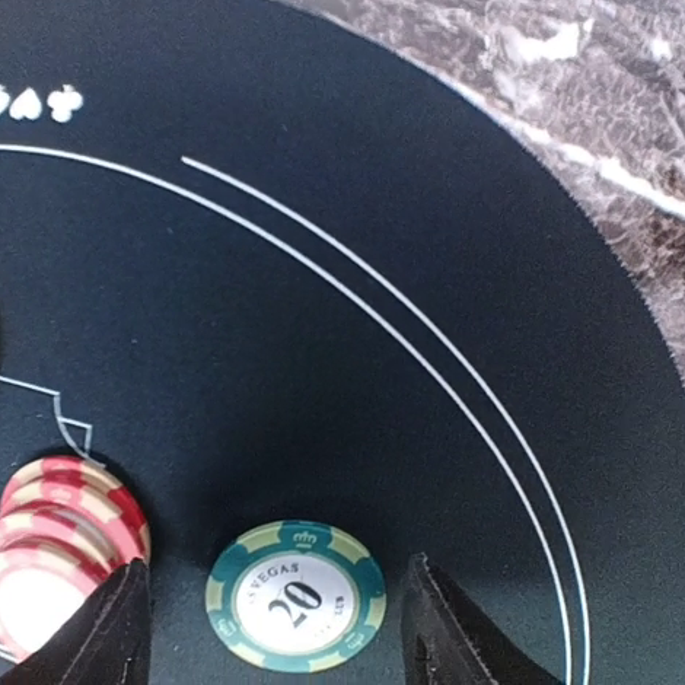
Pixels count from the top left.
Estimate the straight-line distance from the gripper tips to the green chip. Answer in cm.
Roughly 0.7 cm.
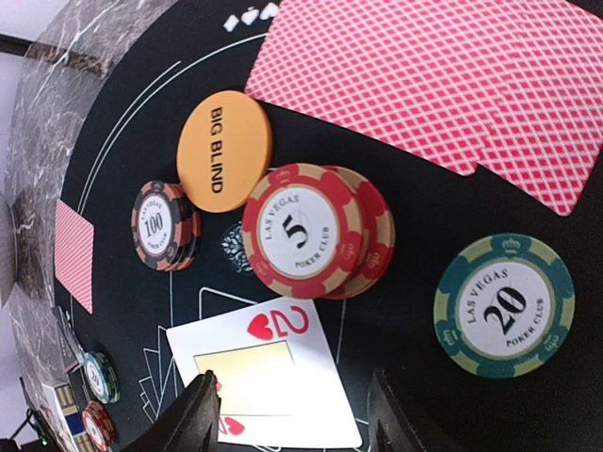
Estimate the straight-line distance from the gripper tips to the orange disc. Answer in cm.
Roughly 9.0 cm.
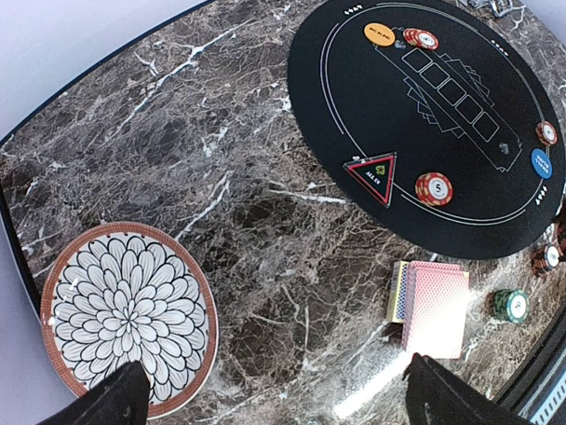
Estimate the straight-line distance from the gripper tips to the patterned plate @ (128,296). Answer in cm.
Roughly 27.2 cm.
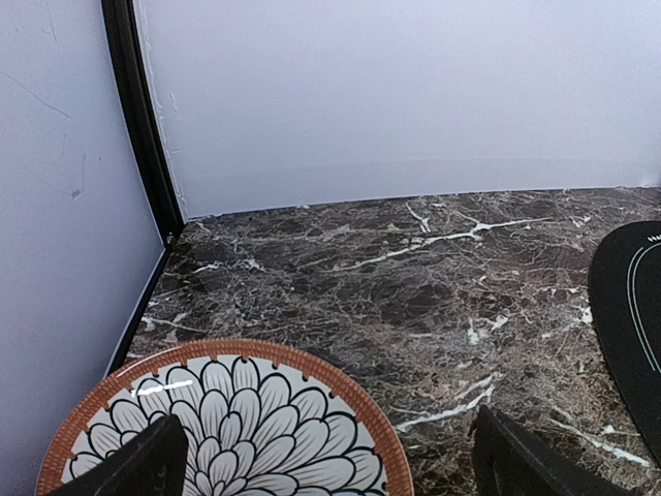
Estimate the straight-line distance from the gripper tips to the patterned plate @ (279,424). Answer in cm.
Roughly 11.6 cm.
